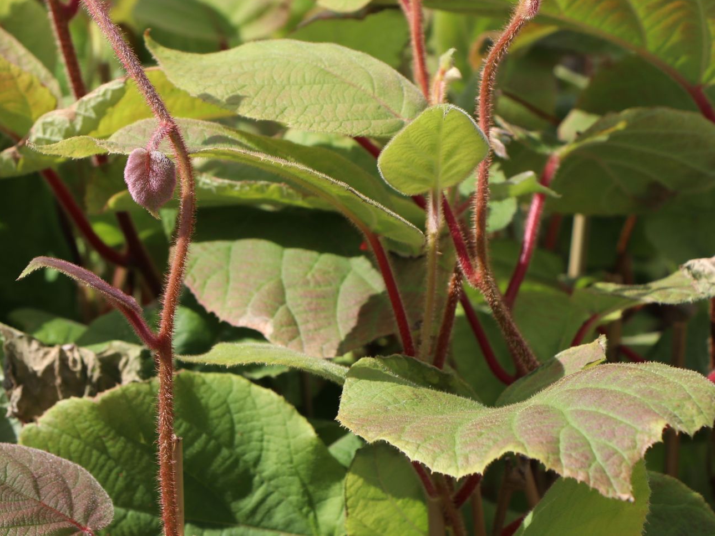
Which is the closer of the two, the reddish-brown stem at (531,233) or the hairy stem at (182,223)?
hairy stem
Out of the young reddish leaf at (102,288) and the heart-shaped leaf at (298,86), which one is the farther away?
heart-shaped leaf
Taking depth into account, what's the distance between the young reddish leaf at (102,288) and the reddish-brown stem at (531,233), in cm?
26
